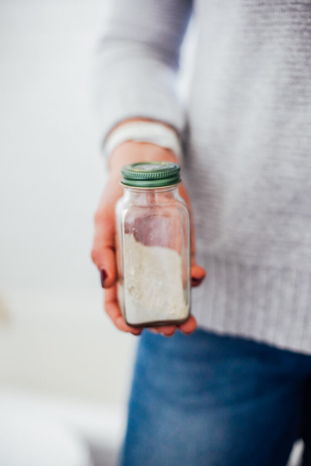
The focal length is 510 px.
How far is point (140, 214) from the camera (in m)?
0.361
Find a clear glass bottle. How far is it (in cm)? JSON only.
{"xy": [153, 245], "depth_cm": 36.8}
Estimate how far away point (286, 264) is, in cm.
43.8
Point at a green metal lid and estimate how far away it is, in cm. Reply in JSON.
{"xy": [151, 174], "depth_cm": 34.0}
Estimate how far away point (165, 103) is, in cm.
45.5
